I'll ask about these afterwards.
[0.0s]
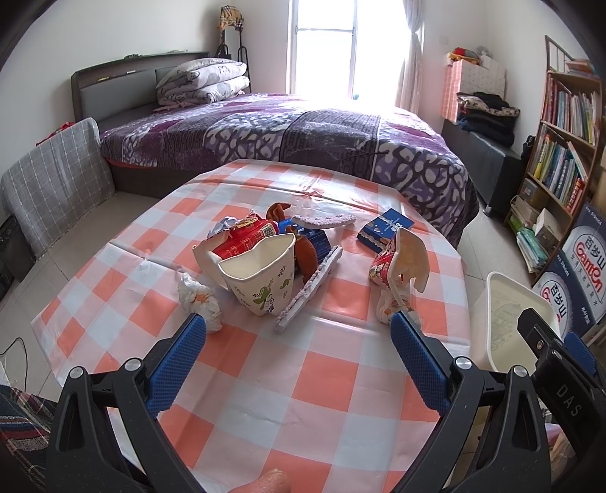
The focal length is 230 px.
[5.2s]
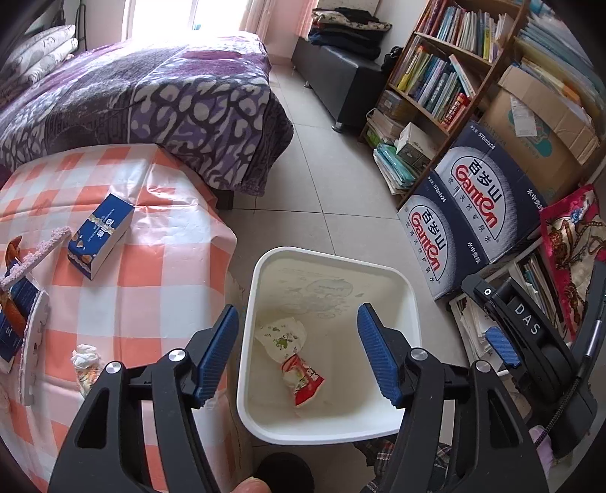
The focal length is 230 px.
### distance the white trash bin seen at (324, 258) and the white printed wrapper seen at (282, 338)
Roughly 0.231 metres

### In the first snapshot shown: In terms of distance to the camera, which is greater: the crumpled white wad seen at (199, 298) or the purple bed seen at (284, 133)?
The purple bed

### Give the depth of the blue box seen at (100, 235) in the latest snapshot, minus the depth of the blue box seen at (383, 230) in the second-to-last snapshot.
-0.157 metres

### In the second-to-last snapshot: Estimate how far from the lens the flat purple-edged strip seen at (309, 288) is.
Roughly 0.259 metres

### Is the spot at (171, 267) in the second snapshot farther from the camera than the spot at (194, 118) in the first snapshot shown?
No

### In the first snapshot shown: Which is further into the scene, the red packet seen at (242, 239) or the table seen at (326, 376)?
The red packet

